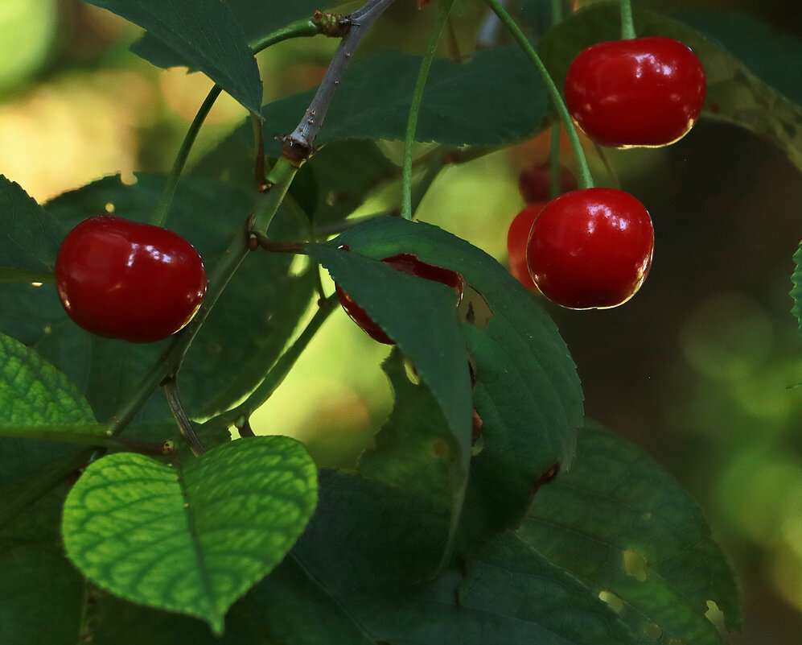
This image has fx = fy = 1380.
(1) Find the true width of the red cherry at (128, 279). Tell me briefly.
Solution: 0.021 metres, roughly.
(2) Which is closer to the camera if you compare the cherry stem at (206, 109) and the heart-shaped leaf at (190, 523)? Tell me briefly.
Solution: The heart-shaped leaf is the nearer one.
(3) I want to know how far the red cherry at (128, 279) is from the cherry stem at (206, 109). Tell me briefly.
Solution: 0.028 metres or so.
